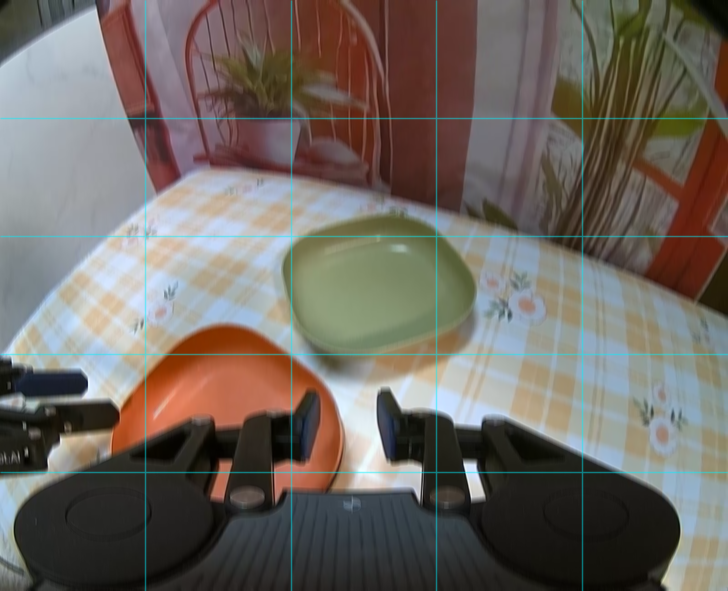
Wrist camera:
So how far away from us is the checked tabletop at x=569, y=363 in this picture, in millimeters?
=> 235
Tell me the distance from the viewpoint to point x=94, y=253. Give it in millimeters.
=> 397
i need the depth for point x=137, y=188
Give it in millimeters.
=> 913
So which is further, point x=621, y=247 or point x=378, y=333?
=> point x=621, y=247
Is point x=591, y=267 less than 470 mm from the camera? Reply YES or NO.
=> YES
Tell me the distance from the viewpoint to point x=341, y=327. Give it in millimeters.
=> 277
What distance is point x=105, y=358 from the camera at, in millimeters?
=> 275
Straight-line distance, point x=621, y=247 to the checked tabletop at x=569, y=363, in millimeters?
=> 234
